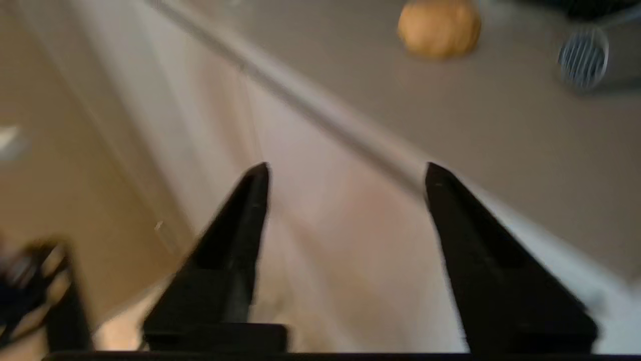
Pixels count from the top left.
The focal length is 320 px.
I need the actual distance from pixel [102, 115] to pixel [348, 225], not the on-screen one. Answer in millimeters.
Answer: 878 mm
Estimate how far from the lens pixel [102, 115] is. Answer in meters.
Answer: 0.943 m
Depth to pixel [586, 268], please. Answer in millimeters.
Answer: 191 mm
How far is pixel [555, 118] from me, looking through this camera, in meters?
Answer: 0.278 m
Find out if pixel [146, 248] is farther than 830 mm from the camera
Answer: yes
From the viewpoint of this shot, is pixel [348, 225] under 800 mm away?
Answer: yes
